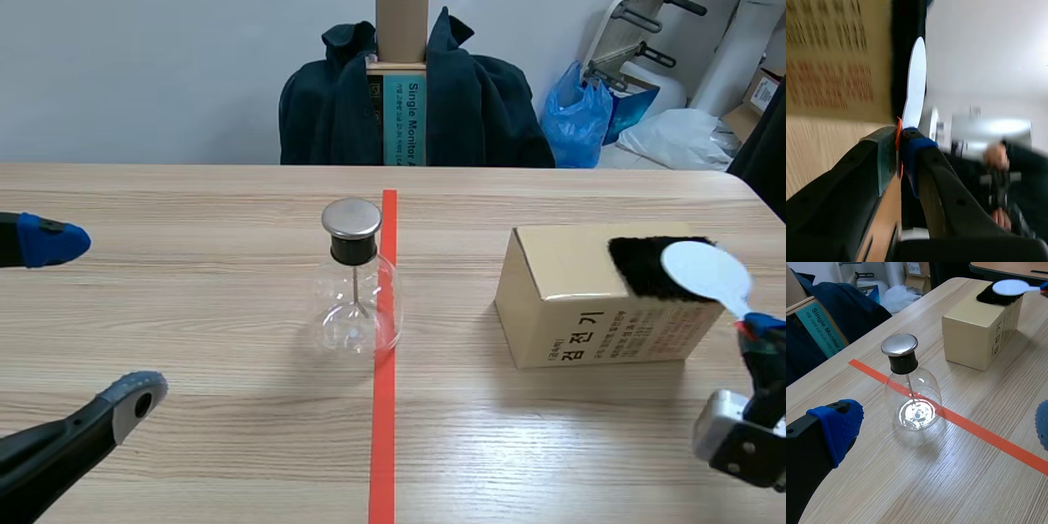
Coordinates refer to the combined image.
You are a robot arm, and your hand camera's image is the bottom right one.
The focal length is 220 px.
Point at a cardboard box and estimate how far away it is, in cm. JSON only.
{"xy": [980, 331], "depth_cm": 38.9}
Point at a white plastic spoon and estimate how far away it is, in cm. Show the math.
Position in the image: (1014, 287)
Opposite edges: (992, 287), (1039, 287)
Apparent span = 1039 - 992 = 47 px
Actual span ≈ 9.2 cm
Distance = focal length × actual span / apparent span = 220 × 9.2 / 47 = 43.1 cm
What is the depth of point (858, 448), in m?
0.37
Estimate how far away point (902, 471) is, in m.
0.33
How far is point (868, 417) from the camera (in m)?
0.41
